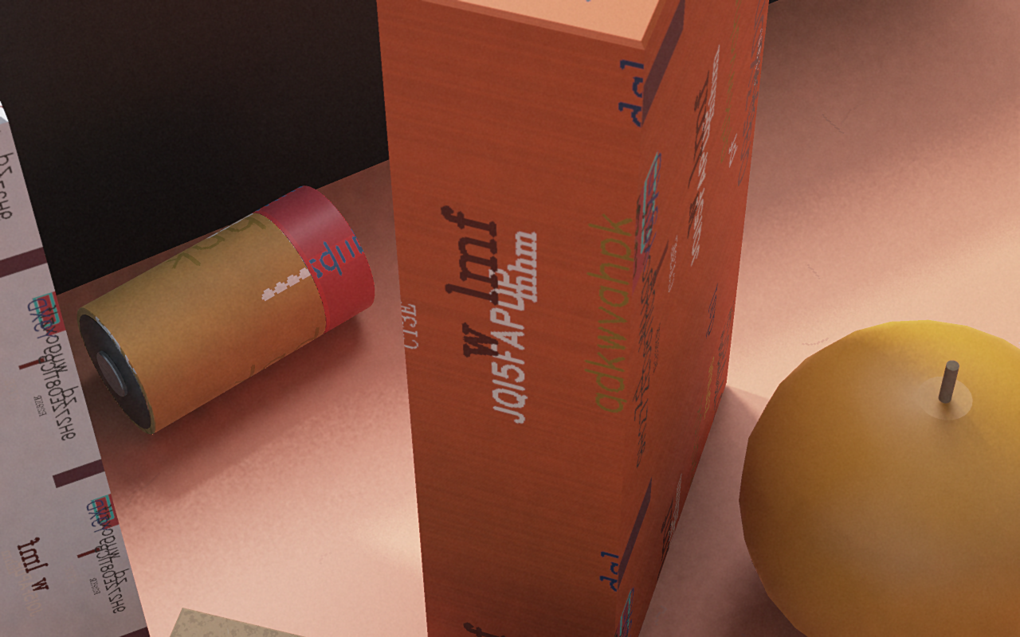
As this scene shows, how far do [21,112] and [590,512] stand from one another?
170 millimetres

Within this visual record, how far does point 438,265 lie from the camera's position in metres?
0.343

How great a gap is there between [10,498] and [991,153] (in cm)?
27.9

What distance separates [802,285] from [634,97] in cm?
22.1

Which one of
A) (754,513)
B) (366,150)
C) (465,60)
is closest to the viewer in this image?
(465,60)

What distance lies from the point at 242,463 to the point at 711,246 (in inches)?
5.21

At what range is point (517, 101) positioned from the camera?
0.308 m

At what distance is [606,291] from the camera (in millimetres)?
334

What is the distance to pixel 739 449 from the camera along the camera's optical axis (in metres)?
0.482

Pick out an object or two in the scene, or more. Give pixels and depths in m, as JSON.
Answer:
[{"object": "battery", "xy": [226, 308], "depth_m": 0.472}]

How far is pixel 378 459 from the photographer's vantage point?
481 mm

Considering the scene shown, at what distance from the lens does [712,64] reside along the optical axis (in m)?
0.354

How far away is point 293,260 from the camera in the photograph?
47.9 cm

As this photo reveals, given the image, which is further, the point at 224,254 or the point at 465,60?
the point at 224,254

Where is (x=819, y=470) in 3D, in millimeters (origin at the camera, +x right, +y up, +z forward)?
(60, -29, 406)

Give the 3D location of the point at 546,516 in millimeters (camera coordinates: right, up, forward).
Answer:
(7, -37, 388)

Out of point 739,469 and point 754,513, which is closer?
point 754,513

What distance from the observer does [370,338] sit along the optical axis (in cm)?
50.4
